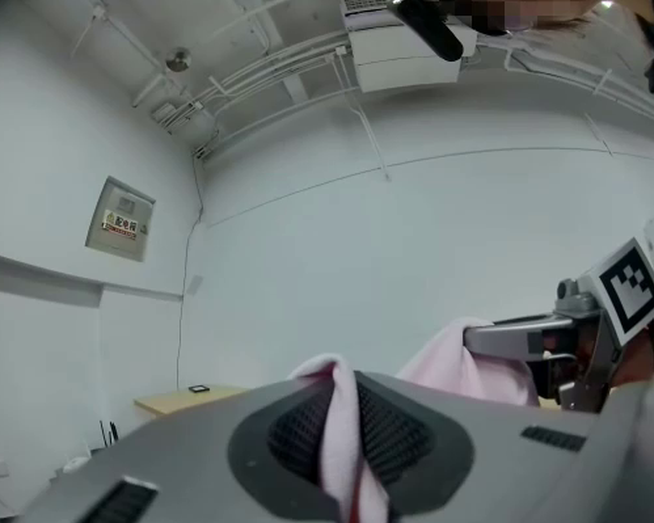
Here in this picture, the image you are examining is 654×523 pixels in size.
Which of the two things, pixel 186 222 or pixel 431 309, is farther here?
pixel 186 222

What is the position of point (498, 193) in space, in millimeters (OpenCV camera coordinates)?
(1143, -484, 1033)

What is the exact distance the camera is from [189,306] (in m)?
1.616

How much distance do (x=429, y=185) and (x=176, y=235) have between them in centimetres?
212.5

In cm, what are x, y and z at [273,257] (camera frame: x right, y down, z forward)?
(-40.0, -3.2, 145.3)

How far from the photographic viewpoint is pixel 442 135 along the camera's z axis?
1.260 metres

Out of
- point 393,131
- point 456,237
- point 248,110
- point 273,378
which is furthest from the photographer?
point 248,110

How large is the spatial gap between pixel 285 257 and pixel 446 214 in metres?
1.135

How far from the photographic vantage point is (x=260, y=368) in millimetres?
1252

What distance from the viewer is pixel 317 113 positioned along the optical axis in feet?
5.706

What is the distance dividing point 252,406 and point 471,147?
1.809 m

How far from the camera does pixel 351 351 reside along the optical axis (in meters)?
1.094

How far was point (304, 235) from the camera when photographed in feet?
4.638

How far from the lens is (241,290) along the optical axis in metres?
1.474

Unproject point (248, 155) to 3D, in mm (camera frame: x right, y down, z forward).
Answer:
(-821, -1108, 1882)

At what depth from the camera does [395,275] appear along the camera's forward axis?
1135mm

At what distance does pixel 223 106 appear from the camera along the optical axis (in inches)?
59.83

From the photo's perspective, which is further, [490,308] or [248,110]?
[248,110]

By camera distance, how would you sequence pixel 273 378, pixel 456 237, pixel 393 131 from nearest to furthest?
pixel 456 237 → pixel 273 378 → pixel 393 131

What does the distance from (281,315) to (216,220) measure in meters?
1.161

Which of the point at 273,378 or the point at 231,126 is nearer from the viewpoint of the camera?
the point at 273,378

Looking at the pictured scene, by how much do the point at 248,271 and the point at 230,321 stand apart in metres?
0.422

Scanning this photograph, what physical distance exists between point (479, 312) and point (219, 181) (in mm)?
2524
